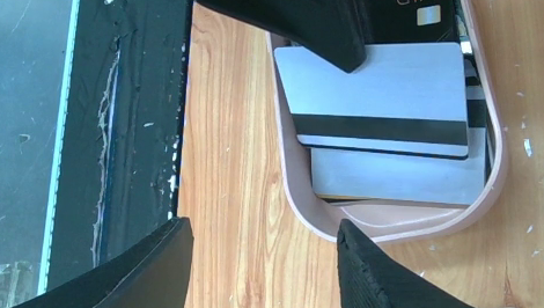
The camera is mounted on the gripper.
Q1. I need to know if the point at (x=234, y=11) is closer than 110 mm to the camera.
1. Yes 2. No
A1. 2

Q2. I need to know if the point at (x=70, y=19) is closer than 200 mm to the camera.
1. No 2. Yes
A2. 1

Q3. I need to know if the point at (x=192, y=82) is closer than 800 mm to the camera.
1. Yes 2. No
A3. 1

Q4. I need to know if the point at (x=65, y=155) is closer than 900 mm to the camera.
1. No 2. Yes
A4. 2

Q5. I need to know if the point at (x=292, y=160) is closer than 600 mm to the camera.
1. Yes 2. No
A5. 1

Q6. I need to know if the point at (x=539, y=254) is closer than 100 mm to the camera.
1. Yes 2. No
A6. 2

